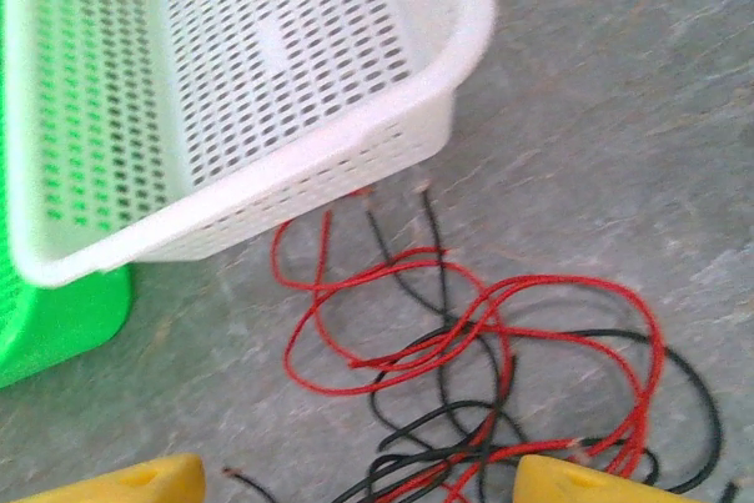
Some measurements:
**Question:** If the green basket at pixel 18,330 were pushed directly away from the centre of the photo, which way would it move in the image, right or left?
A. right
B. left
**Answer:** B

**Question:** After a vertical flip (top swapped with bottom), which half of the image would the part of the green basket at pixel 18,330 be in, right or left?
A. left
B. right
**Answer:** A

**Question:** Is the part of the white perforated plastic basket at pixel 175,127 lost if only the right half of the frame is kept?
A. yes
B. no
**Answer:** A

